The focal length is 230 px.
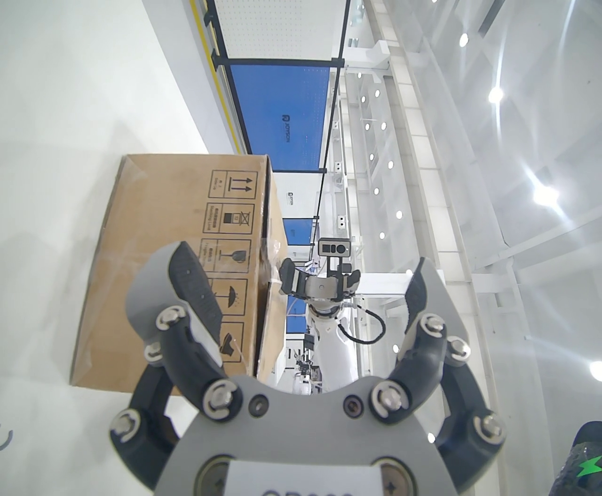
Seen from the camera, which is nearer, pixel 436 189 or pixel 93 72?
pixel 93 72

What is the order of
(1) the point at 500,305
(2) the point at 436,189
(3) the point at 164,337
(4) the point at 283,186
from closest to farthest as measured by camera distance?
(3) the point at 164,337, (4) the point at 283,186, (1) the point at 500,305, (2) the point at 436,189

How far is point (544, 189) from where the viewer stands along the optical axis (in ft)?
11.37

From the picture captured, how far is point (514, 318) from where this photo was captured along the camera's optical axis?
397.8 centimetres

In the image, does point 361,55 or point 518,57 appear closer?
point 518,57

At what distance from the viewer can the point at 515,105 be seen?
3798 millimetres

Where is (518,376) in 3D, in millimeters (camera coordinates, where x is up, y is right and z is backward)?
(-2366, 3874, -3768)

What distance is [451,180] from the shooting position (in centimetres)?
522.9

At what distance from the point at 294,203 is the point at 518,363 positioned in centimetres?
501.4

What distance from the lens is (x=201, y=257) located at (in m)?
0.22

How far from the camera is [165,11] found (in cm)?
118.7

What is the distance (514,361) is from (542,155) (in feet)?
12.21

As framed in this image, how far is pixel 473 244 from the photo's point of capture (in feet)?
15.38

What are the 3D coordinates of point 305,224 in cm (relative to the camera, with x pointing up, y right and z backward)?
(45.3, -1.5, -436.7)

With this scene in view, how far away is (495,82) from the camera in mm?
4088

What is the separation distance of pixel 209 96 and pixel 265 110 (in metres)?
0.65

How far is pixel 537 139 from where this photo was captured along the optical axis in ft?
11.47

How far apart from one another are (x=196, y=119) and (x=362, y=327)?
6678mm

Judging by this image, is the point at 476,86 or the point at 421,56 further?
the point at 421,56

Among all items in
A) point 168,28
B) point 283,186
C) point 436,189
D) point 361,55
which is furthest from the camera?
point 361,55

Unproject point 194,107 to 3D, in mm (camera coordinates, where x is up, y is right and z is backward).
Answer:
(1044, -835, -1618)

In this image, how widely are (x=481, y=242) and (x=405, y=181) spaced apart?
8.260 feet

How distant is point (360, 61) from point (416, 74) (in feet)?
5.48
